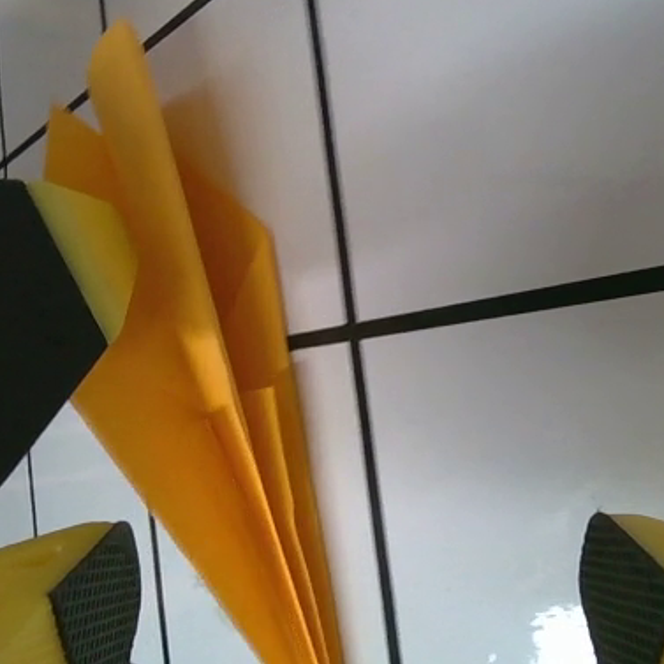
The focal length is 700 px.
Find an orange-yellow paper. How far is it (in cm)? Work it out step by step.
Position in the image: (191, 397)
Edges: (121, 23), (222, 604)
Apparent size = √((222 − 121)² + (604 − 23)²) = 590 px
Actual size ≈ 15.0 cm
Depth = focal length × actual size ÷ apparent size = 700 × 15.0 ÷ 590 = 17.8 cm
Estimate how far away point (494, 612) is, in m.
0.133
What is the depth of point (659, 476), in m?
0.111
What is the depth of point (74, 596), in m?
0.075
